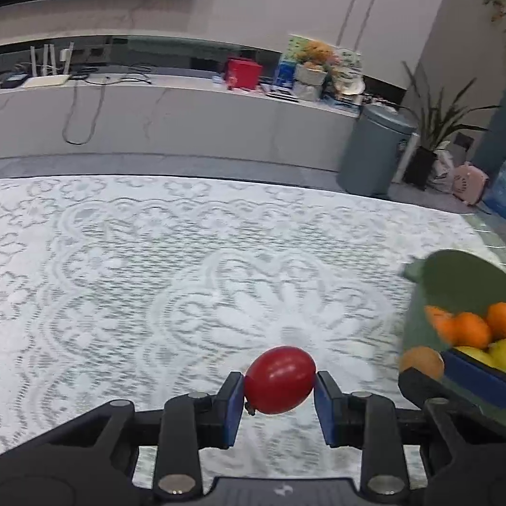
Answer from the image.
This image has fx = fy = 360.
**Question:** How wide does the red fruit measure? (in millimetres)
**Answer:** 33 mm

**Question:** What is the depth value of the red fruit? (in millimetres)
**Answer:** 145 mm

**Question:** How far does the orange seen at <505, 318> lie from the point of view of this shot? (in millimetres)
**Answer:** 321 mm

